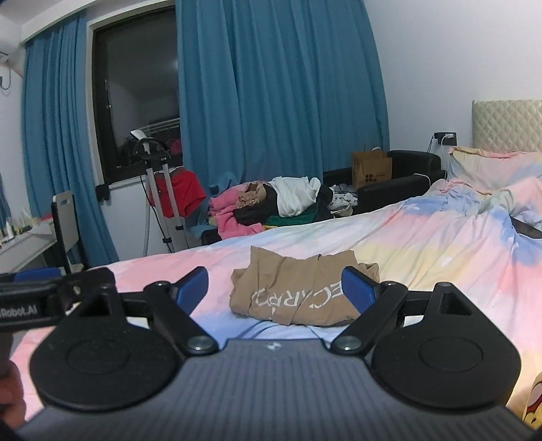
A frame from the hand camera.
Question: How far does the camera sit from the shirt near (298, 293)? A rough figure will do.
Answer: approximately 0.5 m

Question: The point at (128, 151) vs the point at (393, 353), which is nearer the lens?
Answer: the point at (393, 353)

Question: Roughly how far is the shirt near (298, 293) from the point at (334, 114) in the actual scene? A rough figure will do.
Answer: approximately 1.6 m

